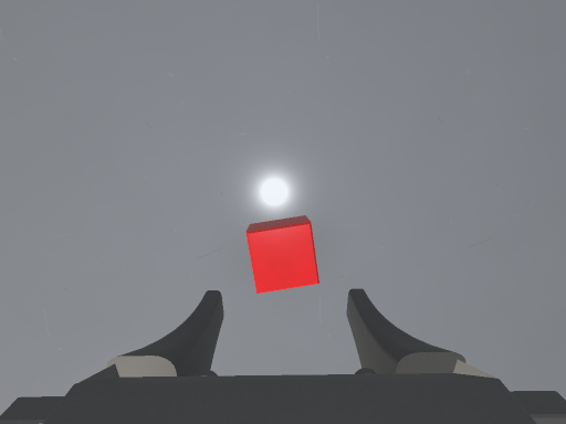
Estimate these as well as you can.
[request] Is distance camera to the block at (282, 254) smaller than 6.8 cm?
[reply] no
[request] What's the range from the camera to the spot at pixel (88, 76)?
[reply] 17.0 cm
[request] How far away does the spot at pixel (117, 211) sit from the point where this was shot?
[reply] 18.3 cm
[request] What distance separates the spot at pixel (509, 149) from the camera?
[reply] 18.9 cm
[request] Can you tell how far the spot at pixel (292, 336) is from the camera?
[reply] 20.1 cm
